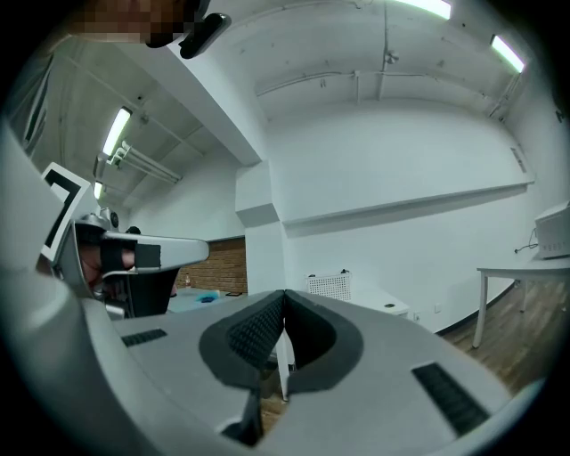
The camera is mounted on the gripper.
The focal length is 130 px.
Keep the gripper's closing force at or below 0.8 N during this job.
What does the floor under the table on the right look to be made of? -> It looks like it is made of wood or wood-effect planks.
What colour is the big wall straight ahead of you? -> White.
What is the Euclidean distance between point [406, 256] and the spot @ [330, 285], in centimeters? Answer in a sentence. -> Measured point to point, point [406, 256] and the spot @ [330, 285] are 82.2 cm apart.
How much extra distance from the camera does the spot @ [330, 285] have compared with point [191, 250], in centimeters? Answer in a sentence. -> Taking point [191, 250] as the reference, the spot @ [330, 285] is farther away by 75.0 cm.
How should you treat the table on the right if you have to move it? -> Clear its top, then move it slowly.
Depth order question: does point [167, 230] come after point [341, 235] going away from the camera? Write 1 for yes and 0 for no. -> 1
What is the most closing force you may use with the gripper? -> You may use at most 0.8 N of closing force.
